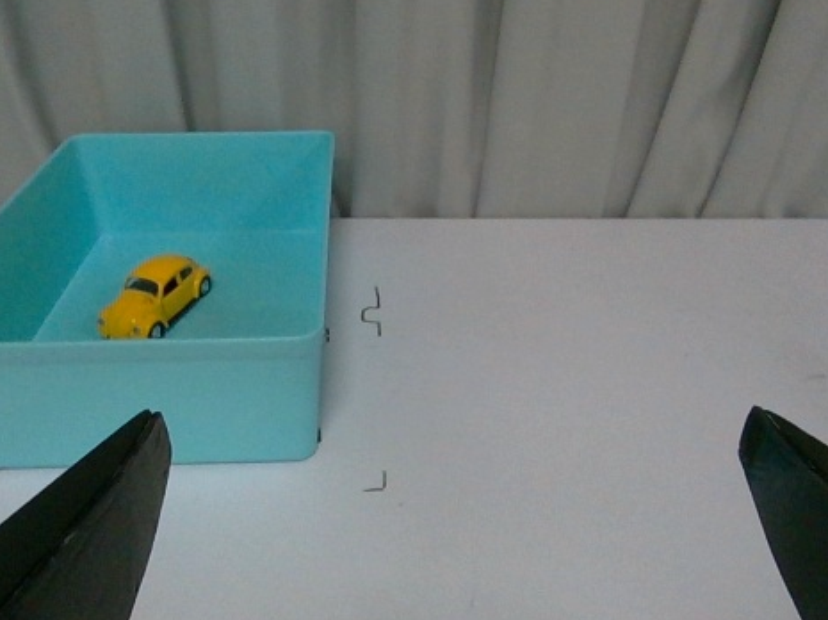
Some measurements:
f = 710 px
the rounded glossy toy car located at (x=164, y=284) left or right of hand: Left.
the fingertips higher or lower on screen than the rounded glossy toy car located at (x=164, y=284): Lower.
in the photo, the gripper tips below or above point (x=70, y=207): Below.
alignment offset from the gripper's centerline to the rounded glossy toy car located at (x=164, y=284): Left 16.4 centimetres and down 19.8 centimetres.
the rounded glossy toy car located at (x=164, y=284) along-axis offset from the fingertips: 36.1 centimetres.
